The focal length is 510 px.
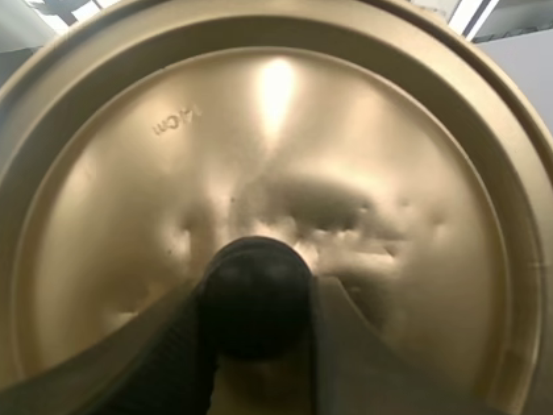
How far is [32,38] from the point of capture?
8.490ft

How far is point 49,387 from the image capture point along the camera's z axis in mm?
74

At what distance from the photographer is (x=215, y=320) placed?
124 millimetres

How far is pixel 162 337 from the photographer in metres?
0.096

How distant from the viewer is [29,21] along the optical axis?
2.419 metres
